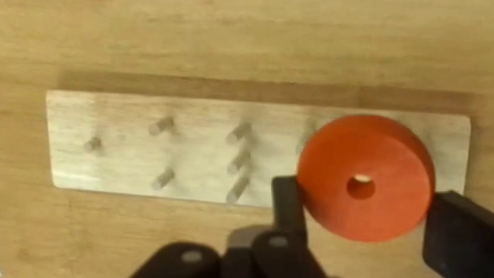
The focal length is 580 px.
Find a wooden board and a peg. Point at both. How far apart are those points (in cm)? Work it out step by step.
Wooden board: pixel (117, 159), depth ≈ 30.7 cm
Peg: pixel (166, 122), depth ≈ 29.5 cm
Difference across the image ≈ 3.4 cm
Depth difference = 30.7 - 29.5 = 1.2 cm
Straight-line distance = √(difference across the image² + depth difference²) = √(3.4² + 1.2²) = 3.6 cm
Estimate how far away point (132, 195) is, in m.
0.324
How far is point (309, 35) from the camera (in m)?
0.284
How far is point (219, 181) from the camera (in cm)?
29.9
